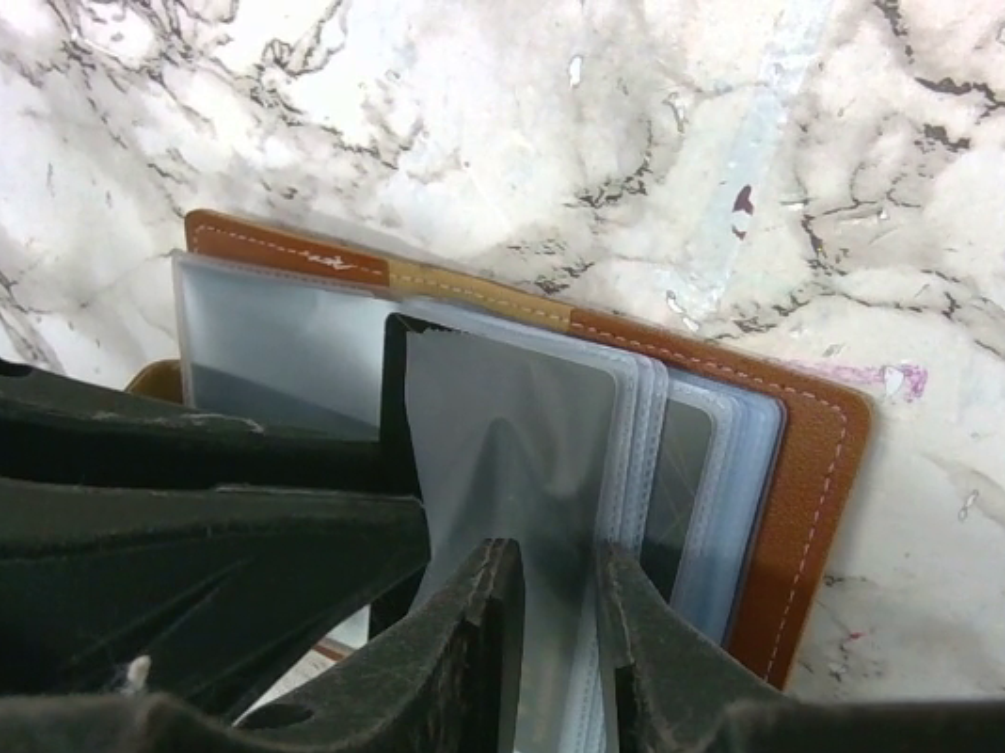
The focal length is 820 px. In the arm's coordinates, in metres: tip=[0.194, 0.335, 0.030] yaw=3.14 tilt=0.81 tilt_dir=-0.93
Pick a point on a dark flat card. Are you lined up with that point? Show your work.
Dark flat card: pixel (684, 480)
Going straight down, the gripper lands at: (586, 543)
Offset right in the picture ≈ 0.019 m
Offset up in the picture ≈ 0.014 m
Picture right, in the arm's axes = (cos(yaw), sin(yaw)) = (cos(3.14), sin(3.14)) = (-1.000, 0.002)
Picture up, in the arm's axes = (-sin(yaw), cos(yaw)) = (-0.002, -1.000)
Move = offset right × picture right + offset up × picture up = 0.019 × (-1.000, 0.002) + 0.014 × (-0.002, -1.000) = (-0.019, -0.014) m
Goal = tip + move = (0.194, 0.335) + (-0.019, -0.014) = (0.175, 0.321) m
Distance to move = √((-0.019)² + (-0.014)²) = 0.024 m
Lined up (within 0.02 m)? 0.024 ≥ 0.02, so no
